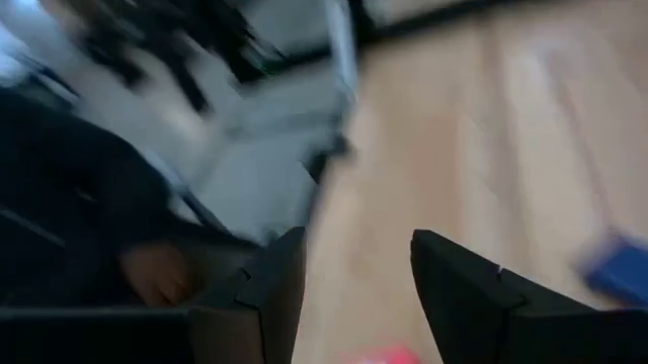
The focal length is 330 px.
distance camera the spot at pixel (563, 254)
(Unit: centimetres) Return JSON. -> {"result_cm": 21.2}
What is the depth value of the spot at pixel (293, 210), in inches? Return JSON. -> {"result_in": 14.0}
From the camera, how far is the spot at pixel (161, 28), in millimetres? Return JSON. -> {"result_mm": 410}
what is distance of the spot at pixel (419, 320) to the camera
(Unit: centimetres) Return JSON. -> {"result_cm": 22.3}
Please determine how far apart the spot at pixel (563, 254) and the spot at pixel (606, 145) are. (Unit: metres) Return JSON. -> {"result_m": 0.106}
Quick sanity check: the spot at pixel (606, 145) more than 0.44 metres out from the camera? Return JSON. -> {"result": false}
